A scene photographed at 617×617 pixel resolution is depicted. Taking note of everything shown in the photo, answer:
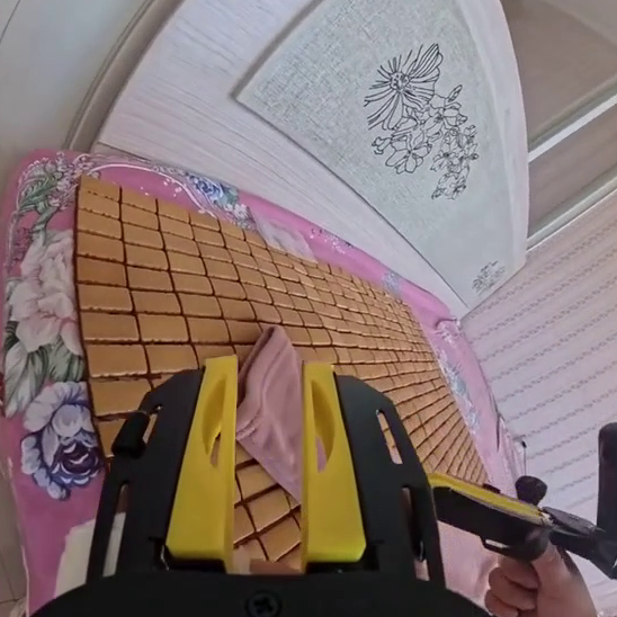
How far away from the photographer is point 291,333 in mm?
358

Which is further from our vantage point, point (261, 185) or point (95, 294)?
point (261, 185)

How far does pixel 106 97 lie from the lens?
28.5 centimetres

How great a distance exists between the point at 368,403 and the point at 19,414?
20.2 centimetres

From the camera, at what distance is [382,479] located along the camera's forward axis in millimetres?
72

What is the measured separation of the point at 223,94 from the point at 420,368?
0.629 meters

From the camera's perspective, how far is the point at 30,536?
10.2 centimetres

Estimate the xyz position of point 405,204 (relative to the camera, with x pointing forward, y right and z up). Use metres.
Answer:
(0.679, 0.216, 0.233)

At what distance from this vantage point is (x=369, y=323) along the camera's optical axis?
1.891 feet

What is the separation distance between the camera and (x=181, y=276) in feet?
0.924

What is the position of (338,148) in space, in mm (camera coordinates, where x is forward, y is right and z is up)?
(481, 51, 257)

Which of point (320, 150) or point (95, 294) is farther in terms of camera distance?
point (320, 150)

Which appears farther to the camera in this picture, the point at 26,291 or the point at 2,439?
the point at 26,291

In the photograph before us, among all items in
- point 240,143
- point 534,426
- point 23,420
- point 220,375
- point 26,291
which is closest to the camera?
point 220,375

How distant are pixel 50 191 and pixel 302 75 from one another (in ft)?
1.066

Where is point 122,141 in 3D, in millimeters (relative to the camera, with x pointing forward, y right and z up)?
(321, -218, 213)

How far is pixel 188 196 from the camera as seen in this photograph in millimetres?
368

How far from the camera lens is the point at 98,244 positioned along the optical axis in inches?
9.03

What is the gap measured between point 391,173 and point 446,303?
957 mm

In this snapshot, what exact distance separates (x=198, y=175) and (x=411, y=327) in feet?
2.056

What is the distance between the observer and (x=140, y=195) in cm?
29.9

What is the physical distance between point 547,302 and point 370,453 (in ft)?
6.543

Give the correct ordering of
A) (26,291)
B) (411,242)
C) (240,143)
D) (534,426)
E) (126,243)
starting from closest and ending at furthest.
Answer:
1. (26,291)
2. (126,243)
3. (240,143)
4. (411,242)
5. (534,426)
